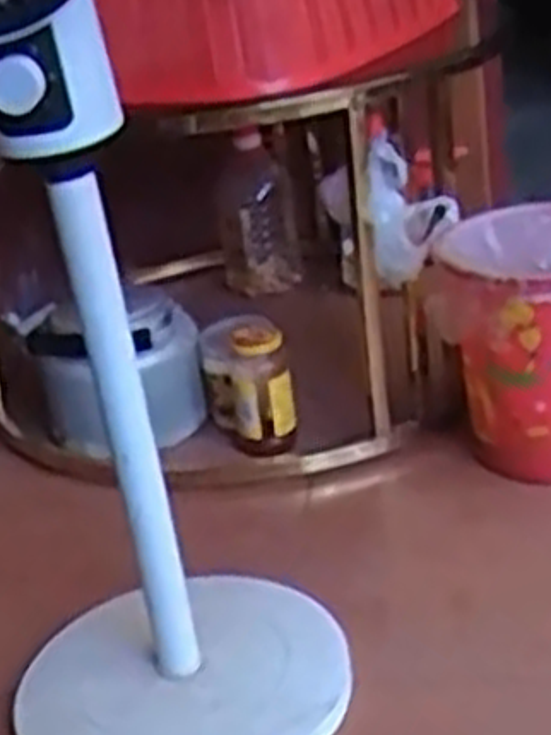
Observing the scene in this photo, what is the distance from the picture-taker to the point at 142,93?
3.994 feet

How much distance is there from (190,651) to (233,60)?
57.0 cm

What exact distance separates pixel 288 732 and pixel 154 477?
0.242 metres

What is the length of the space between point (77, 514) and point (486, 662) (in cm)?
54.4

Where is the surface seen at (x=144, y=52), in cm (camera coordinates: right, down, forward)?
(-13.0, -31.3, 121.9)

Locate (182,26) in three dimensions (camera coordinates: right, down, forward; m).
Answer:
(-0.093, -0.340, 1.223)

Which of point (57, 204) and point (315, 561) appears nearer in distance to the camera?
point (57, 204)

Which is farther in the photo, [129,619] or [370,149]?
[370,149]

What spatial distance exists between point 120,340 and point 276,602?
1.166 ft

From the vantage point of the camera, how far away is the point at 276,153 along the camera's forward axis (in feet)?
6.427

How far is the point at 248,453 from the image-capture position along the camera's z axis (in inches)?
59.15

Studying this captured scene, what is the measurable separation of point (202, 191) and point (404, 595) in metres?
0.855

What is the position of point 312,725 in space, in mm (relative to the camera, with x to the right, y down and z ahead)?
(31, 299, 1037)

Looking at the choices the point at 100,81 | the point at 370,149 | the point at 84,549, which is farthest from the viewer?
the point at 84,549

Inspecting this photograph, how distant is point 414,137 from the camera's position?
4.611 feet

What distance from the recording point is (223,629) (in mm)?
1166

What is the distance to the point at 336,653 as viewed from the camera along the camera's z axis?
1112 millimetres

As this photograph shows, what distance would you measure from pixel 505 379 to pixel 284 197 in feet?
2.404

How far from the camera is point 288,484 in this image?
145.6cm

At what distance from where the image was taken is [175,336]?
1.521 m

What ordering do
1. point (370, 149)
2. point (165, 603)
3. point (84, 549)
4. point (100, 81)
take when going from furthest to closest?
point (84, 549) → point (370, 149) → point (165, 603) → point (100, 81)

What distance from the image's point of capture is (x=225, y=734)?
1075 millimetres
